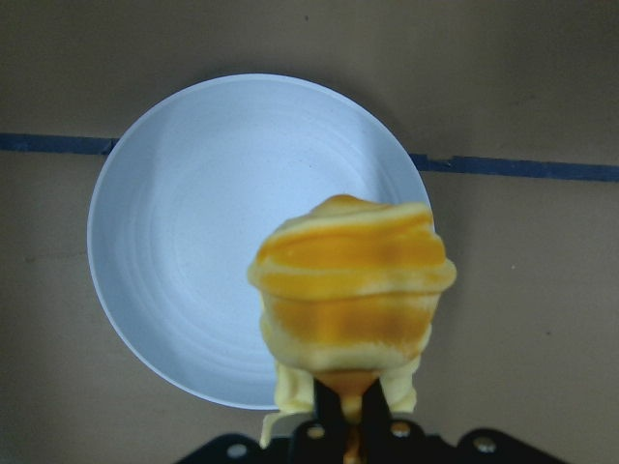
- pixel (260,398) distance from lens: 28.5 centimeters.
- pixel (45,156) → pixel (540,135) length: 29.8 centimeters.
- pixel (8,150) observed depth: 26.5 centimeters.
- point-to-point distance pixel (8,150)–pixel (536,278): 33.8 centimeters.
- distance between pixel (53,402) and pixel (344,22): 31.1 centimeters.
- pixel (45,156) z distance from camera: 26.7 centimeters.
